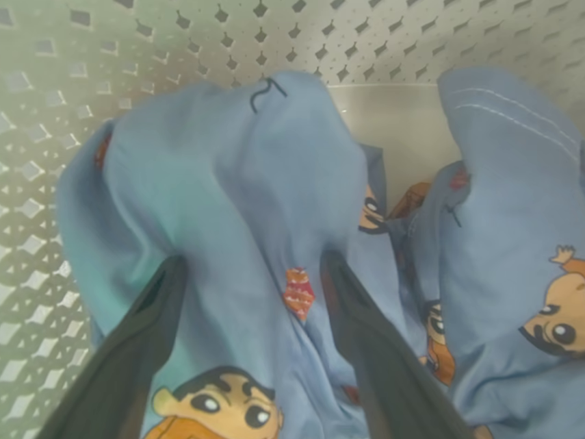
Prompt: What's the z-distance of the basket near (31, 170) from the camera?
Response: 11.5 centimeters, roughly.

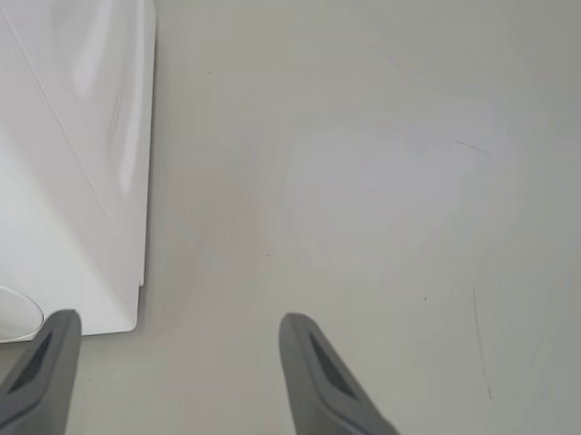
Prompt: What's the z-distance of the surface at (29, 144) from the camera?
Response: 20.3 centimeters, roughly.

